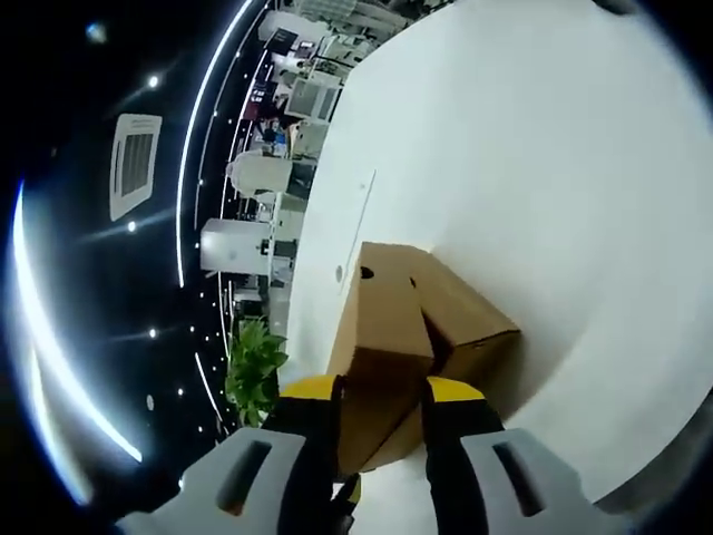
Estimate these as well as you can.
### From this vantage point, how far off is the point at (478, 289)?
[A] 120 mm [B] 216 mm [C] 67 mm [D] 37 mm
[B] 216 mm

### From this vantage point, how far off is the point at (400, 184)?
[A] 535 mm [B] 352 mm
[B] 352 mm

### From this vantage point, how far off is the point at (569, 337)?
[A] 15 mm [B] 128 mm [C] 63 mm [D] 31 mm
[B] 128 mm

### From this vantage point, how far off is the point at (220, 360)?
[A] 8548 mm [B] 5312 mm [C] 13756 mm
[B] 5312 mm

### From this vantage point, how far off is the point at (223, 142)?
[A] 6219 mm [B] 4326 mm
[B] 4326 mm

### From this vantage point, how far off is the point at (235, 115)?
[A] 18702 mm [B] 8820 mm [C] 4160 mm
[C] 4160 mm

